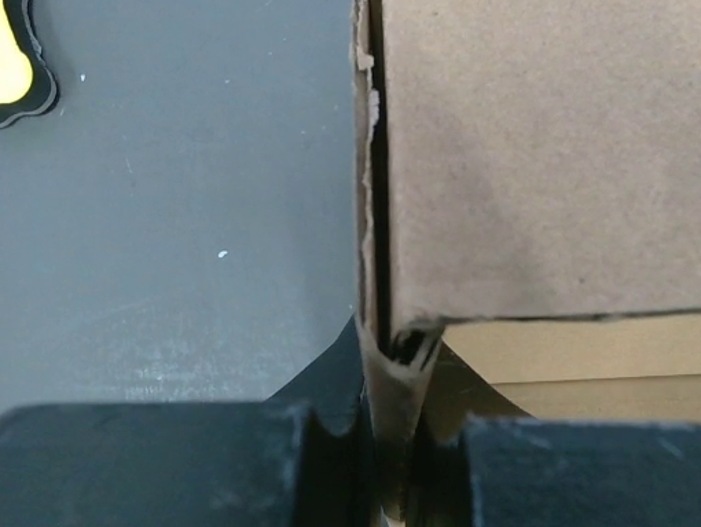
If you measured straight from the point at (643,3) to the panel seen at (588,119) with a ruler, what would you get? A rough figure will do.
=> The panel seen at (588,119) lies at a distance from the point at (643,3) of about 2 centimeters.
Between the point at (490,101) and the point at (112,106), which is nearer the lens?
=> In this photo, of the point at (112,106) and the point at (490,101), the one closer to the camera is the point at (490,101).
I want to know how far the panel seen at (588,119) is from the camera. A rough figure will do.
=> The panel seen at (588,119) lies at roughly 6 centimeters from the camera.
Depth to the point at (245,15), please. A rough figure will do.
=> The distance between the lens and the point at (245,15) is 24 centimeters.
Estimate the distance between the camera and the point at (643,3). A rough figure will do.
=> Relative to the camera, the point at (643,3) sits at a depth of 7 centimeters.
The point at (66,28) — depth? A rough figure will do.
=> Along the camera's viewing axis, the point at (66,28) is 25 centimeters out.
